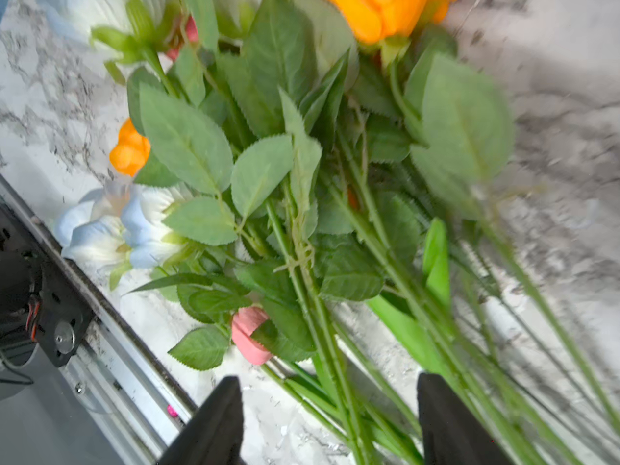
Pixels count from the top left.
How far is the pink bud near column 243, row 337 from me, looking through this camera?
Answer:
about 246 mm
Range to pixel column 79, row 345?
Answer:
about 361 mm
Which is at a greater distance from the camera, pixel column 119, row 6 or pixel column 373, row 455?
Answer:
pixel column 373, row 455
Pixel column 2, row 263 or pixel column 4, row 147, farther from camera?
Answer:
pixel column 4, row 147
